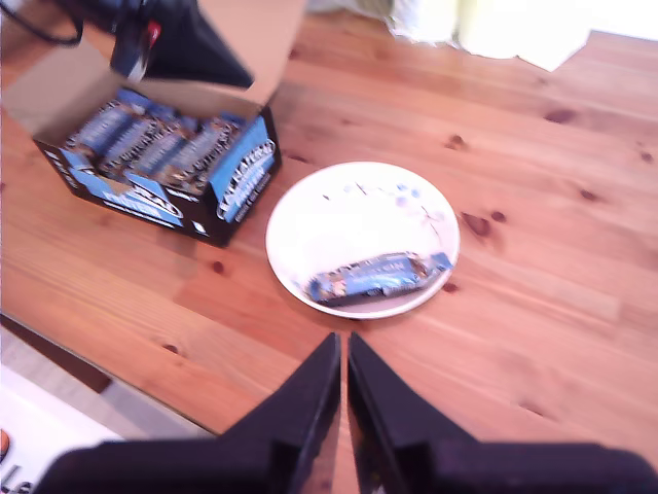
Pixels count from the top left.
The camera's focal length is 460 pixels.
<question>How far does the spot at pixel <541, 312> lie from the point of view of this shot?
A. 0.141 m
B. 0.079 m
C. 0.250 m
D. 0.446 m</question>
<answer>D</answer>
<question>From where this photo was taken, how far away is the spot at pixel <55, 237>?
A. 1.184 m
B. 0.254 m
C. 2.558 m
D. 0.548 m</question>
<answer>D</answer>
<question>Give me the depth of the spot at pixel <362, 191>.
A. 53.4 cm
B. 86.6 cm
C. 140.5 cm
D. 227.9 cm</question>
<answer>A</answer>
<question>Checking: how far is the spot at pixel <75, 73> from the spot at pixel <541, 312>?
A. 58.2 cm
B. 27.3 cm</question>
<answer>A</answer>
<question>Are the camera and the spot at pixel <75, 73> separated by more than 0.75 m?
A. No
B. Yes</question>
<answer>A</answer>
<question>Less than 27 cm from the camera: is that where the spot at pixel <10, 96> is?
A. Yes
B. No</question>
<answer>B</answer>
